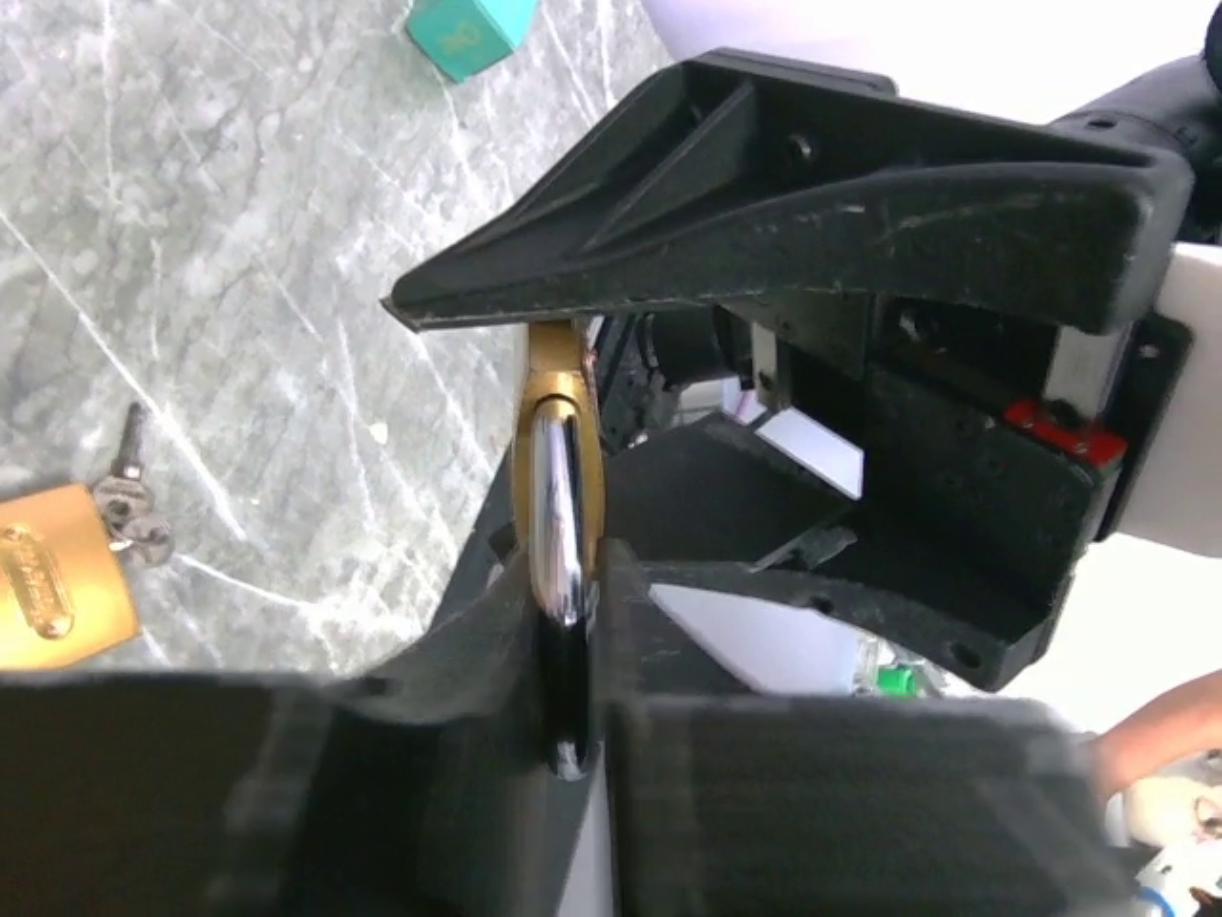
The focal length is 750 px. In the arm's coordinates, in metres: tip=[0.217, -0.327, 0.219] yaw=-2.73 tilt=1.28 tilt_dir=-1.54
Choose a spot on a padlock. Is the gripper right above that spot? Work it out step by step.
Padlock: at (65, 600)
Where the gripper would land: (165, 580)
Gap right in the image ≈ -0.035 m
Gap up in the image ≈ -0.009 m
Image right, in the arm's axes = (cos(yaw), sin(yaw)) = (cos(-2.73), sin(-2.73)) = (-0.916, -0.400)
Image up, in the arm's axes = (-sin(yaw), cos(yaw)) = (0.400, -0.916)
Move = gap right × image right + gap up × image up = -0.035 × (-0.916, -0.400) + (-0.009) × (0.400, -0.916) = (0.028, 0.022) m
Goal = tip + move = (0.217, -0.327) + (0.028, 0.022) = (0.245, -0.305) m
Distance to move = √(0.028² + 0.022²) = 0.036 m
Lined up (within 0.02 m)? 0.036 ≥ 0.02, so no
